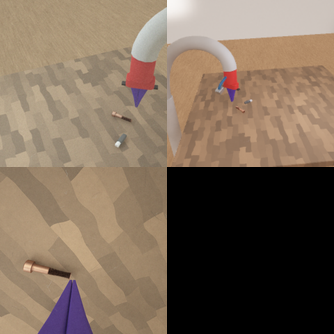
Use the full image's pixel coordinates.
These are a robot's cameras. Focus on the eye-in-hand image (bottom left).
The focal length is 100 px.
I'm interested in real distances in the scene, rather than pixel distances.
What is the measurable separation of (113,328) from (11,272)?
24.5 centimetres

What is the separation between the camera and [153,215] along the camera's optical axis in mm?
148

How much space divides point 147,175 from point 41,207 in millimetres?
142

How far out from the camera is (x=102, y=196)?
0.451 feet

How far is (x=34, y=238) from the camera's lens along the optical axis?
0.508 feet

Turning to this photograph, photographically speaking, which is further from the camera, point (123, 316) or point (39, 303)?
point (123, 316)

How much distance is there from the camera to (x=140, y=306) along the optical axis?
214 millimetres

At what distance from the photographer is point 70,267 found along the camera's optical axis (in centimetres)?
17.5

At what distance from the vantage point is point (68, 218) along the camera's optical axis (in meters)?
0.146

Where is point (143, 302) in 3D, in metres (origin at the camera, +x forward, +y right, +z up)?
(0.210, 0.121, -0.104)

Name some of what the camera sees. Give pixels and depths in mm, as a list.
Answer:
- bolt (44, 269): 159 mm

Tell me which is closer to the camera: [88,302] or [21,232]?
[21,232]

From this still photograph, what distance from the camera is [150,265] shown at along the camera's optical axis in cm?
17.9

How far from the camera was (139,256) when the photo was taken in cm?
17.2

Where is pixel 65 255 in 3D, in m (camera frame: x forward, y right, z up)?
(0.167, -0.030, -0.009)

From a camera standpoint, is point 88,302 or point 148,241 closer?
point 148,241

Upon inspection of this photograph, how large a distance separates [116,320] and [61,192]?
0.264 metres

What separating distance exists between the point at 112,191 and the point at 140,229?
2.68 inches
